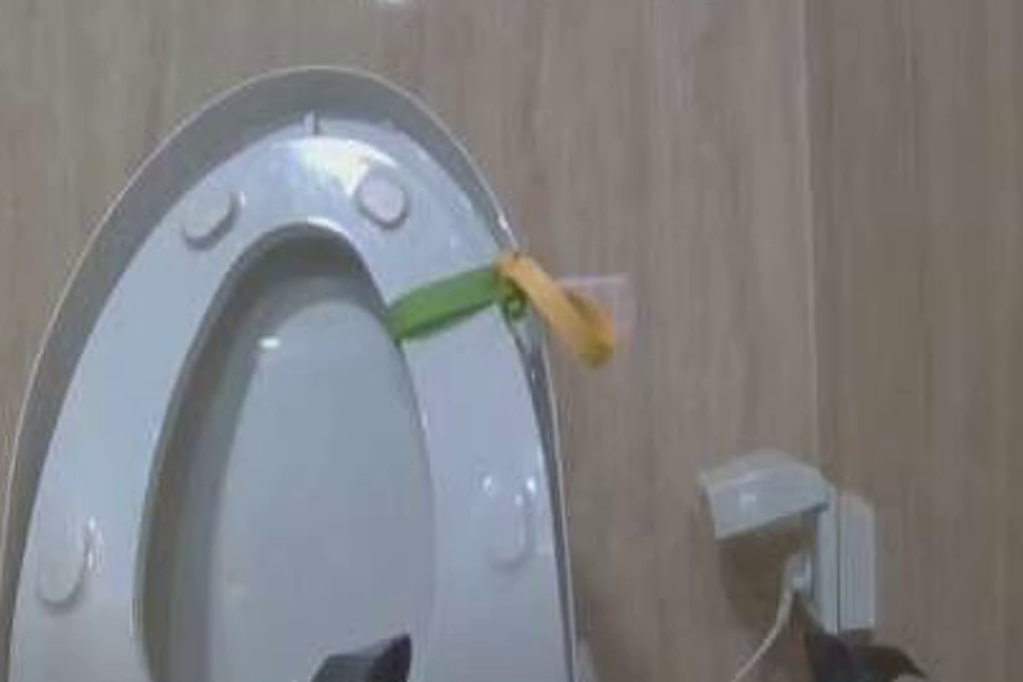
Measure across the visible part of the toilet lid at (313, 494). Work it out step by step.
Actual size ≈ 37.9 cm
Opposite edges: (5, 524), (557, 471)
Size in the image = √((557 - 5)² + (524 - 471)²) = 555 px
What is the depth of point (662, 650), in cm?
92.8
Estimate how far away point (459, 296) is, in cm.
59.1
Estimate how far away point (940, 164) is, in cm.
63.4
